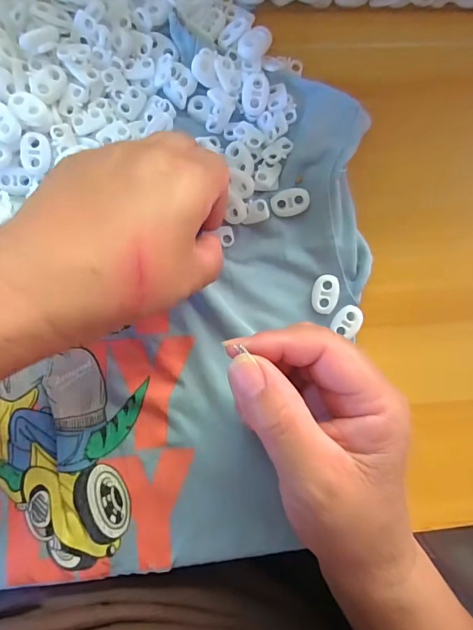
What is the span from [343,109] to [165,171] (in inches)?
5.21

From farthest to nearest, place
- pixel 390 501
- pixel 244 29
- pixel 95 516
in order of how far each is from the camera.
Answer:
1. pixel 244 29
2. pixel 95 516
3. pixel 390 501

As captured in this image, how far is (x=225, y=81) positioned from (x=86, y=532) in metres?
0.26

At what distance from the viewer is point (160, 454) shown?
23.2cm

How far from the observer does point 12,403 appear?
0.23 m

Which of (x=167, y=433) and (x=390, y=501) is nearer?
(x=390, y=501)

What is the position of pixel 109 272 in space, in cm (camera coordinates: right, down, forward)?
(-4.6, -1.5, 15.1)

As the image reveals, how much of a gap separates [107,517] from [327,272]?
7.18 inches

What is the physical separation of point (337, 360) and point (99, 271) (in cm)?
9.7

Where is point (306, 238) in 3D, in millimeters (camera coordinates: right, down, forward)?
(41, -44, 242)

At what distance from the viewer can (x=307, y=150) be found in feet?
0.78

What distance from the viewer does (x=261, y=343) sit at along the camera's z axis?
0.17m

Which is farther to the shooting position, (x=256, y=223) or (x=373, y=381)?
(x=256, y=223)

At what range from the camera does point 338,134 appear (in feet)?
0.77

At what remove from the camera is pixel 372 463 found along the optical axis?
0.17m

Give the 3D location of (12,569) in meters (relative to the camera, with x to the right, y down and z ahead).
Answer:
(-0.118, 0.134, 0.220)

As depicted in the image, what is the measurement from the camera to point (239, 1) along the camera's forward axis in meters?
0.26

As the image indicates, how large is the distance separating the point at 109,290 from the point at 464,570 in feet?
1.84

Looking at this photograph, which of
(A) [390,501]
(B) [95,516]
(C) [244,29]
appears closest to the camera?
(A) [390,501]

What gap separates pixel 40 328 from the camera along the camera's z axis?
0.467 feet

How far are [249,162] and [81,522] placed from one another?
0.22 meters

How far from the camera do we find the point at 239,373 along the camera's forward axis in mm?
168

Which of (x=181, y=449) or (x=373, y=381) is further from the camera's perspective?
(x=181, y=449)
